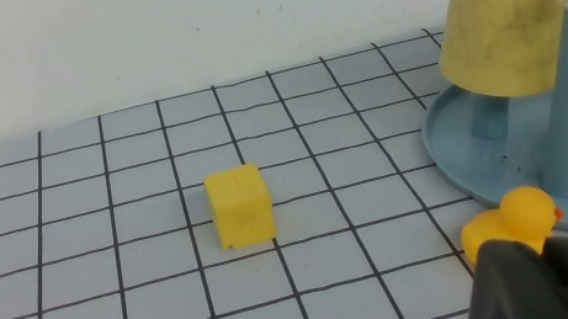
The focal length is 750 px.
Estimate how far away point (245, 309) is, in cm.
42.6
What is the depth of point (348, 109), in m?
0.589
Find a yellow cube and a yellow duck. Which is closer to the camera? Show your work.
Yellow cube: pixel (238, 195), depth ~ 45.6 cm
Yellow duck: pixel (526, 218), depth ~ 39.7 cm
Comparison: 39.7 < 45.6
Answer: yellow duck
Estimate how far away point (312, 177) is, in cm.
51.8
